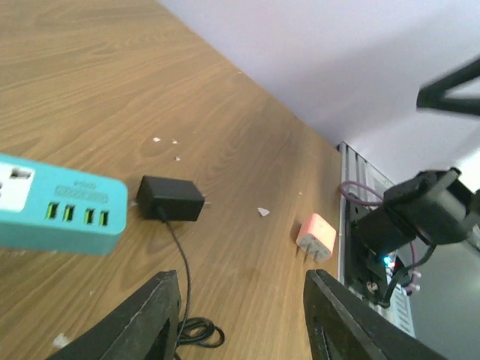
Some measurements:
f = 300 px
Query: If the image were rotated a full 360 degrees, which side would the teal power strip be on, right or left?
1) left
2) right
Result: 1) left
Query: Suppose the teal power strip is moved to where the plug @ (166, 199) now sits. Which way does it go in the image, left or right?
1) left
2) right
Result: 2) right
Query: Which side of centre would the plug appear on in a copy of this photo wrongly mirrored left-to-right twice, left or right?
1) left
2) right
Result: 1) left
